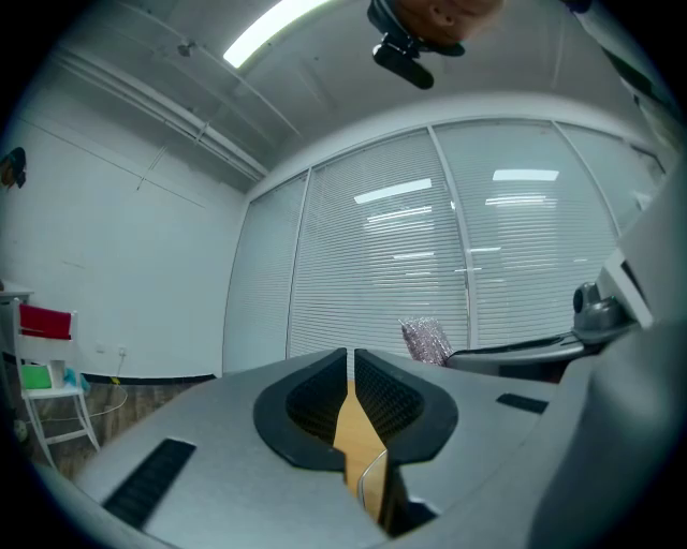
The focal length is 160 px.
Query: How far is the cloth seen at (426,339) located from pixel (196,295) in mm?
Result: 2038
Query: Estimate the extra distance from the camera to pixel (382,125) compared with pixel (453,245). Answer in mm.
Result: 365
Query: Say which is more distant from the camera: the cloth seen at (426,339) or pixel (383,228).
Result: pixel (383,228)
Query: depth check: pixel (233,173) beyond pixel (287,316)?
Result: yes
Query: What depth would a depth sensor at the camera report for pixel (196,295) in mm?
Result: 1346
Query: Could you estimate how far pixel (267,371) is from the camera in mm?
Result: 66
